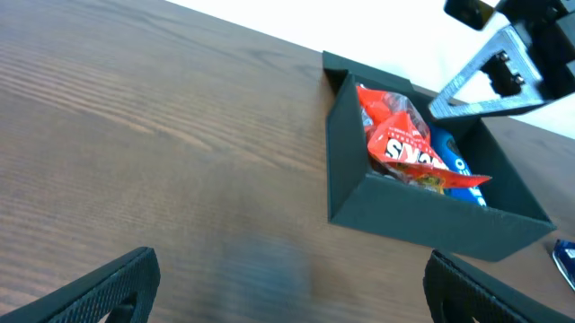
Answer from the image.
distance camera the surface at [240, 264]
about 23.8 cm

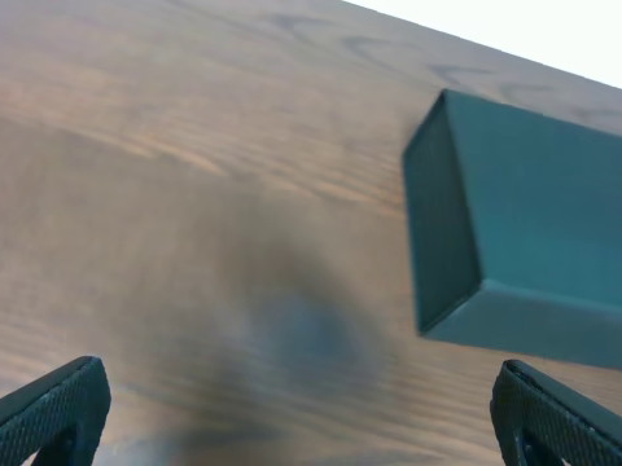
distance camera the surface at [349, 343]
about 28.4 cm

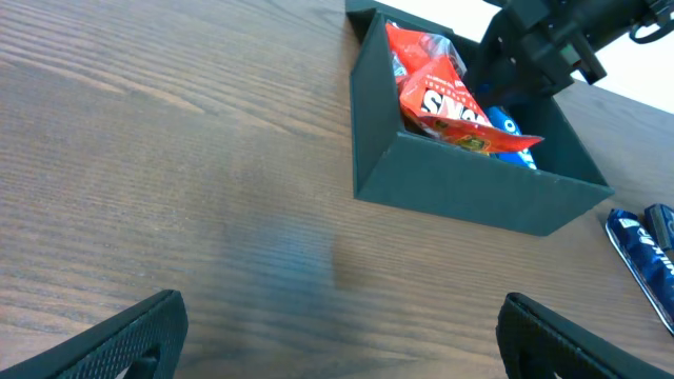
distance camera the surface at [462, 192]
about 27.8 cm

